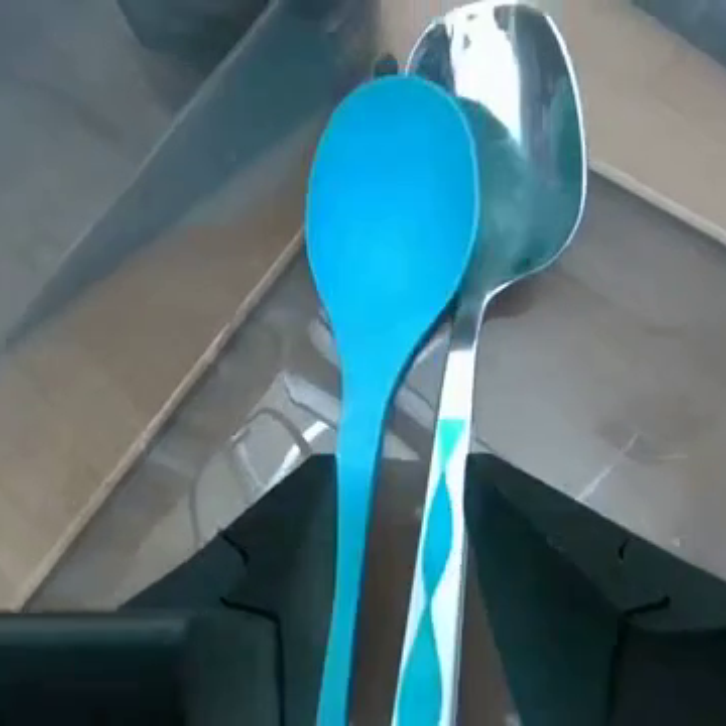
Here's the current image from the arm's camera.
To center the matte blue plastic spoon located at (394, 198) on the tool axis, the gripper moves 0.1 cm to the right and 4.1 cm up.
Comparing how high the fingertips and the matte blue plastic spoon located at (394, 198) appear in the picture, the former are lower.
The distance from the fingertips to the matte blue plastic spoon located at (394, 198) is 5.6 cm.
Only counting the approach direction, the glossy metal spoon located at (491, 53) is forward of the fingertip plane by 5.2 cm.
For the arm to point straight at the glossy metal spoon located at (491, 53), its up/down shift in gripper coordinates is 6.9 cm up.
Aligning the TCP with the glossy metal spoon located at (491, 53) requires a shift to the right.
